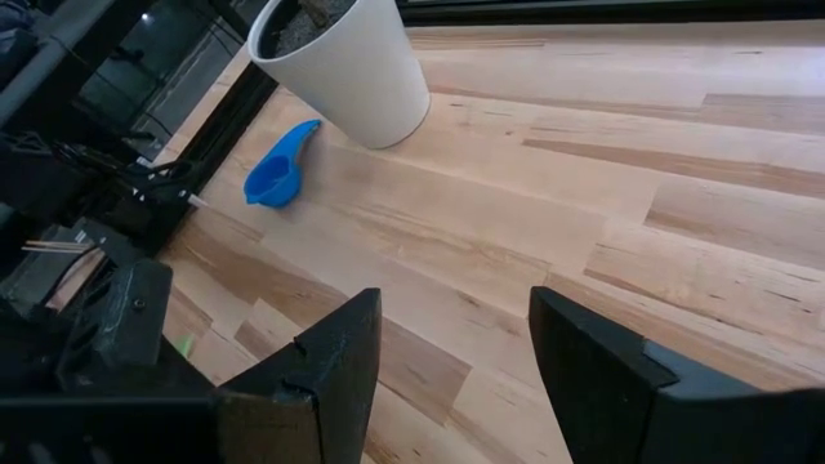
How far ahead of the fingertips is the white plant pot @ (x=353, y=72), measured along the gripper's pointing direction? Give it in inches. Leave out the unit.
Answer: 10.5
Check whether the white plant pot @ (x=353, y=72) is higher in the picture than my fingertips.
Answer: yes
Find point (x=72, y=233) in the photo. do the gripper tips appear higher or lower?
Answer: lower
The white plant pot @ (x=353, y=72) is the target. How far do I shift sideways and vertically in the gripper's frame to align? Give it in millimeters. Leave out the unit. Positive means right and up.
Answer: [-65, 59]
